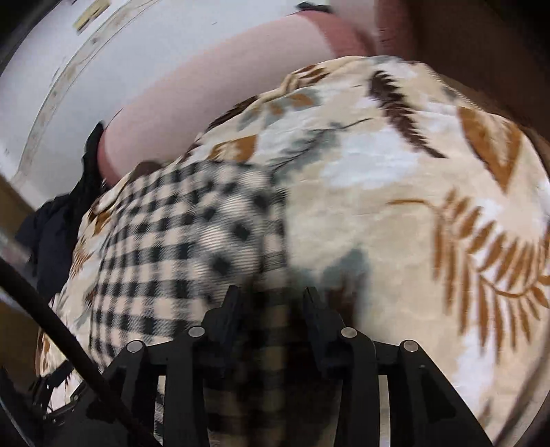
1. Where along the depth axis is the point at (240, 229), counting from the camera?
14.5 cm
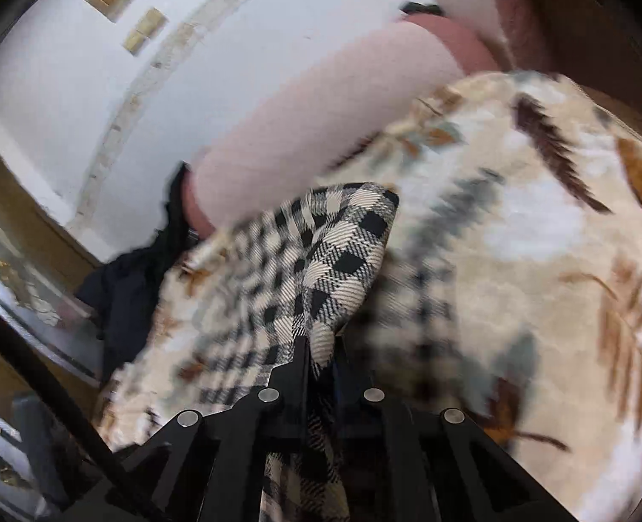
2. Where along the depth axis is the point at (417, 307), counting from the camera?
21.0 cm
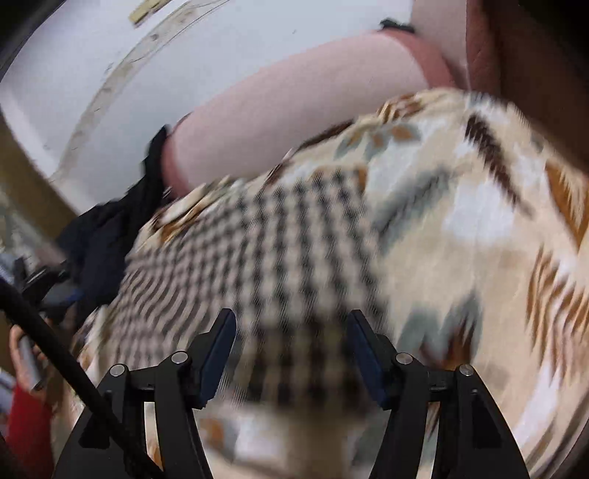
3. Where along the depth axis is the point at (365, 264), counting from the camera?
23.9 cm
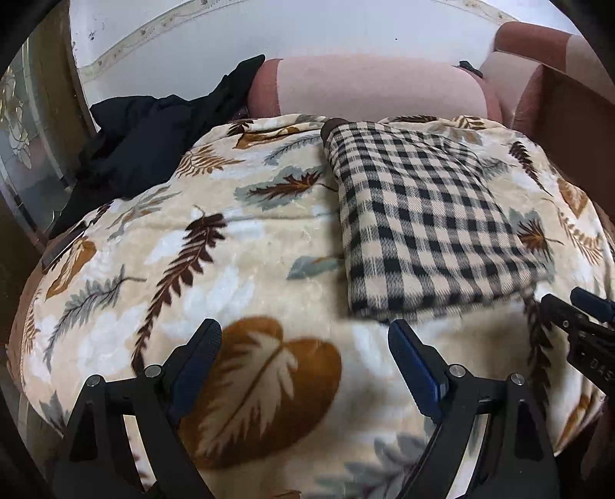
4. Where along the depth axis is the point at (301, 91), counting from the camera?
51.5 cm
